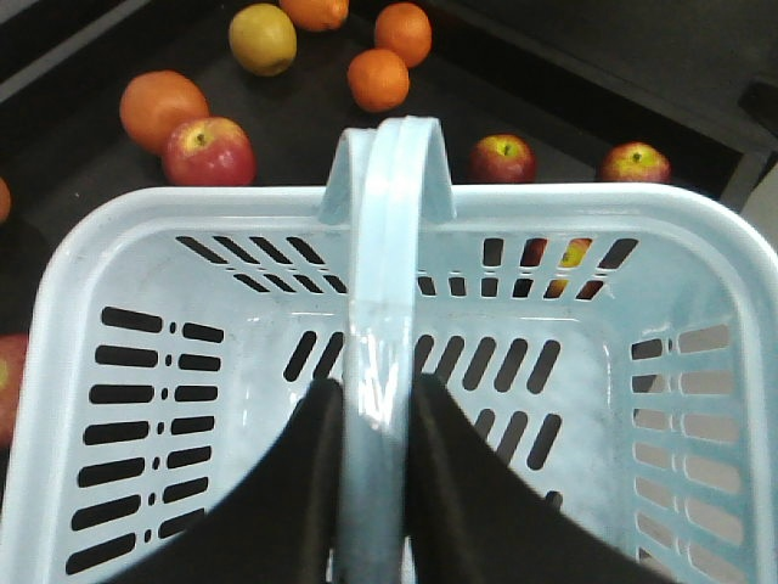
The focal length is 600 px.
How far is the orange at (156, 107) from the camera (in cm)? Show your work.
Actual span ≈ 8.7 cm
Edges: (126, 132), (191, 80)
Span in pixels = sqrt((191 - 126)^2 + (132 - 80)^2) = 83 px
Distance = focal length * actual span / span in pixels = 600 * 8.7 / 83 = 62.9 cm
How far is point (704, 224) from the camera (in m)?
0.203
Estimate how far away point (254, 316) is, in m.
0.352
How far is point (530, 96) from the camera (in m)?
0.736
